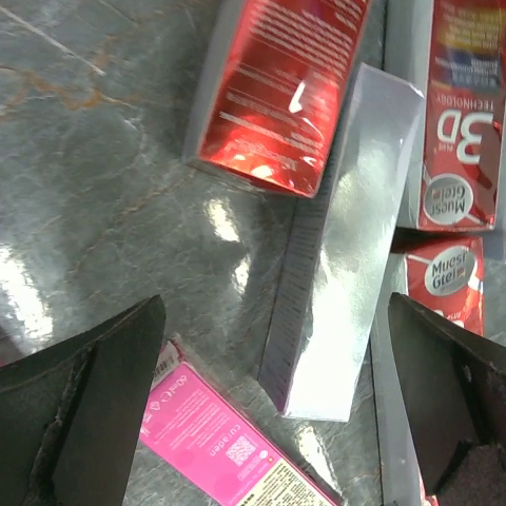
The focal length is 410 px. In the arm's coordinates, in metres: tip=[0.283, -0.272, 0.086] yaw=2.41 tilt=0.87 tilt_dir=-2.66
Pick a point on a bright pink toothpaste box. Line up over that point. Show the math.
Bright pink toothpaste box: at (193, 429)
Spot straight below the gripper: (222, 279)
Offset right in the image ≈ -0.023 m
Offset up in the image ≈ -0.064 m
Image right, in the arm's axes = (cos(yaw), sin(yaw)) = (cos(2.41), sin(2.41)) = (-0.744, 0.668)
Image up, in the arm's axes = (-sin(yaw), cos(yaw)) = (-0.668, -0.744)
Move = offset right × image right + offset up × image up = -0.023 × (-0.744, 0.668) + (-0.064) × (-0.668, -0.744) = (0.060, 0.032) m
Goal = tip + move = (0.283, -0.272) + (0.060, 0.032) = (0.343, -0.240) m
Length of the move = √(0.060² + 0.032²) = 0.068 m
Lined up before the move (within 0.02 m)? 0.068 ≥ 0.02, so no
